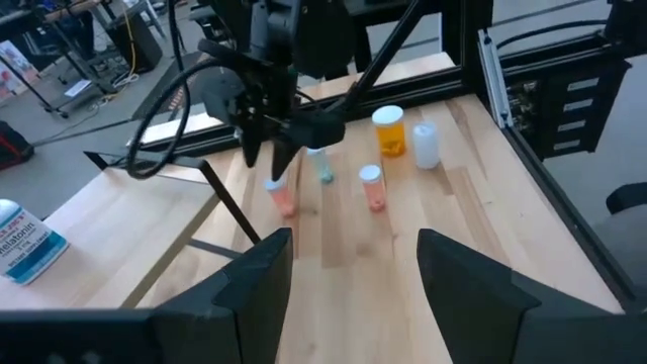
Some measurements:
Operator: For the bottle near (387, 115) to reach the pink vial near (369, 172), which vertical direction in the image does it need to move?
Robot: Down
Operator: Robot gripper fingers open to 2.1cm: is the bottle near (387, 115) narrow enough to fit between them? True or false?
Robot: False
